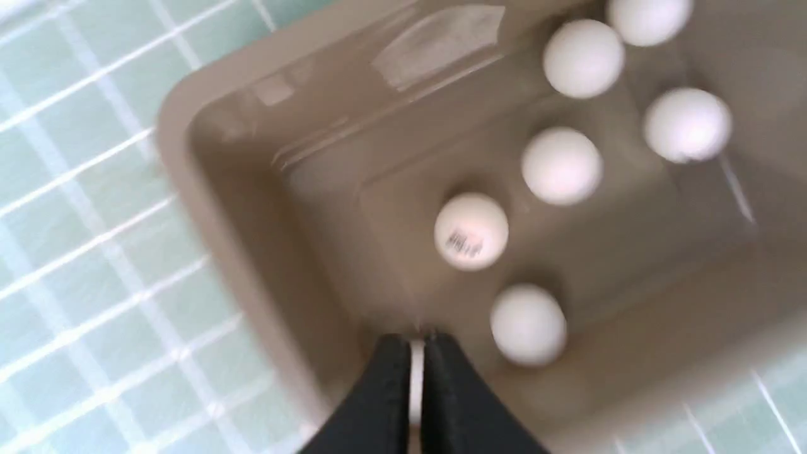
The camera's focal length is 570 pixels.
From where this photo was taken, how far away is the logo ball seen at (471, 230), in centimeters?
29.5 centimeters.
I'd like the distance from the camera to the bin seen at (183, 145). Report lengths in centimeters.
22.9 centimeters.
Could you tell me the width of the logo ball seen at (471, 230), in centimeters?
4.0 centimeters.
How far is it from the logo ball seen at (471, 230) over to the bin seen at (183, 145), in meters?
0.144 meters.
